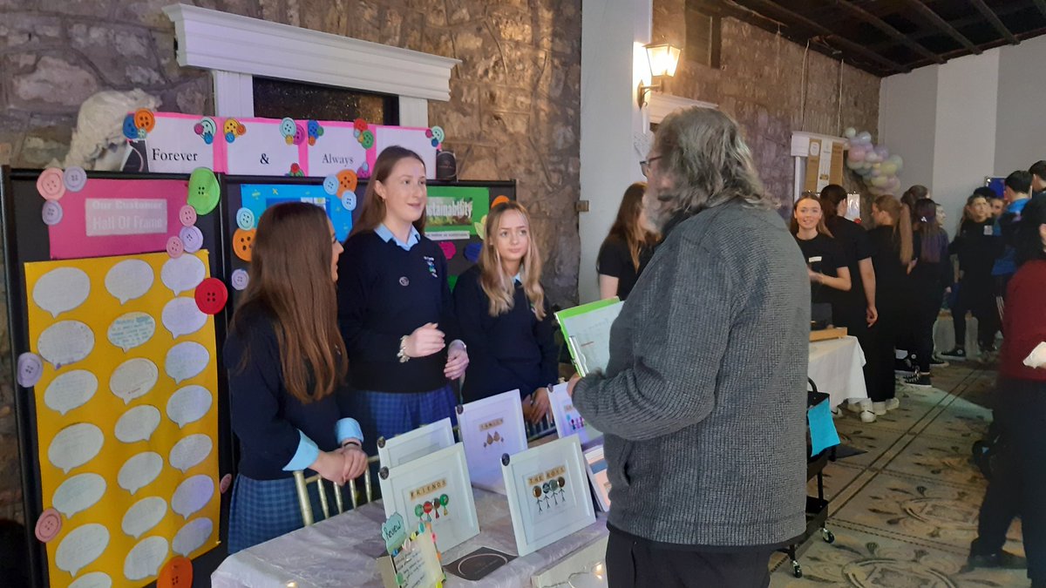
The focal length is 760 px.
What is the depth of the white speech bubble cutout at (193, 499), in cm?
251.2
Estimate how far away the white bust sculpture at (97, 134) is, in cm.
255.1
